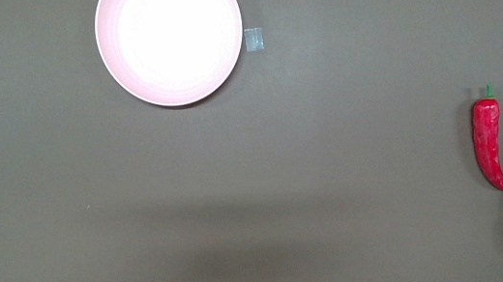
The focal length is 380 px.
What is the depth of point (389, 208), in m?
0.566
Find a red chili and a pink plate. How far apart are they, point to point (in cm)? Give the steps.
Red chili: at (488, 110), depth ~ 51.6 cm
Pink plate: at (169, 33), depth ~ 51.6 cm
Offset in the image plane ~ 45.4 cm
Depth offset = 51.6 - 51.6 = 0.0 cm
Total distance = sqrt(offset in the image plane**2 + depth offset**2) = sqrt(45.4**2 + 0.0**2) = 45.4 cm
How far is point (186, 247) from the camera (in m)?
0.577
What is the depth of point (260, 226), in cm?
57.1
